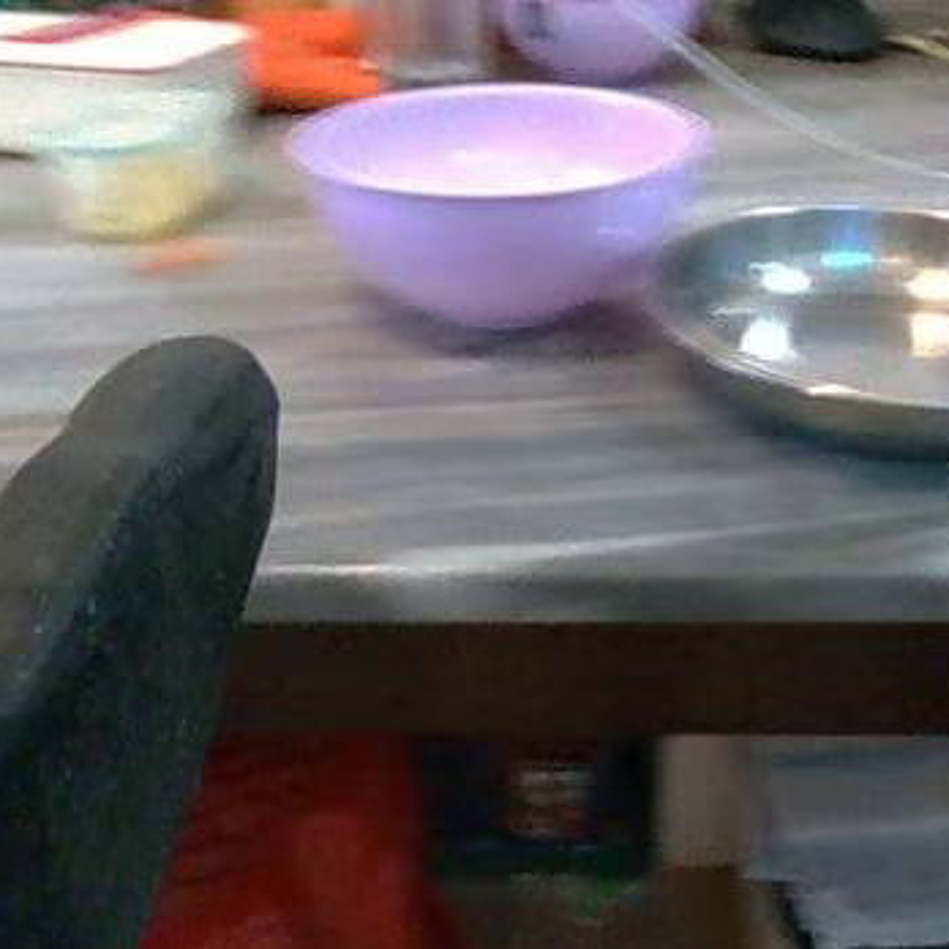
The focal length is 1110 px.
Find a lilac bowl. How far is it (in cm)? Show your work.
Location: (494, 205)
Opposite edges: (317, 207), (680, 207)
Span in pixels = 680 − 317 = 363 px
Physical span ≈ 12.1 cm
Distance from the camera = focal length × physical span / span in pixels = 1110 × 12.1 / 363 = 37.0 cm
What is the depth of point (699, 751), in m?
0.897
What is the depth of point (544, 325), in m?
0.394
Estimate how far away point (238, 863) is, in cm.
50.6
